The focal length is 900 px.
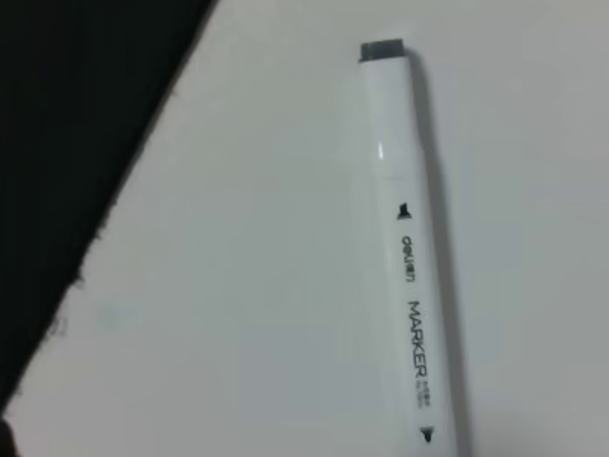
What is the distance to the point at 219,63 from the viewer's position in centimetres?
25.4

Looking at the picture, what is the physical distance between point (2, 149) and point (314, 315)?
9.9 centimetres

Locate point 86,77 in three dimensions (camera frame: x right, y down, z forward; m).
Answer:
(-0.060, -0.042, 0.255)

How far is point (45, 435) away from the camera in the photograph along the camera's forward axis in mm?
265

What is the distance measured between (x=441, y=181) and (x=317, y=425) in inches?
3.10

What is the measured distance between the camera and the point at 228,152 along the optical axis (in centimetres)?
25.6

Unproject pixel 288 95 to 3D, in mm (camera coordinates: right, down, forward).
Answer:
(-4, -37, 254)

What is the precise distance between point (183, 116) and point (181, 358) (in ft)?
0.226

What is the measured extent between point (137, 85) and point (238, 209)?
0.044 meters

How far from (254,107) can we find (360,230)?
0.149 feet

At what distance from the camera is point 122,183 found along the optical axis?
258mm

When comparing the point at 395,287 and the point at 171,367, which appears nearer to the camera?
the point at 395,287

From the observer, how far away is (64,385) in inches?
10.37

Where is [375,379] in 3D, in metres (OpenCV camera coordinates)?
(0.020, 0.043, 0.258)

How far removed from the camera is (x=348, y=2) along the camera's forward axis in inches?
9.88

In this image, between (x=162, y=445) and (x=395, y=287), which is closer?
(x=395, y=287)

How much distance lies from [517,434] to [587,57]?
4.24 inches

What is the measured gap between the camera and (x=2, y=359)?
0.863 ft

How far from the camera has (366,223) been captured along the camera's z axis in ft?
0.836

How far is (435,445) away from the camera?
0.797ft
